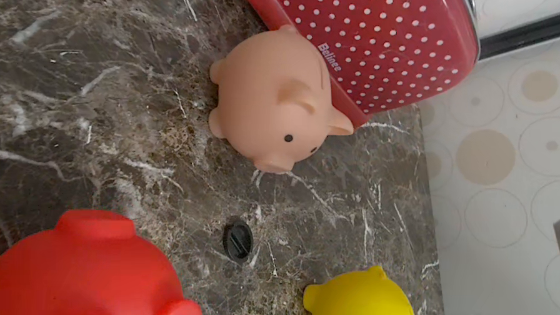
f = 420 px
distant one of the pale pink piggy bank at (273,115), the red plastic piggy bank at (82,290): the pale pink piggy bank
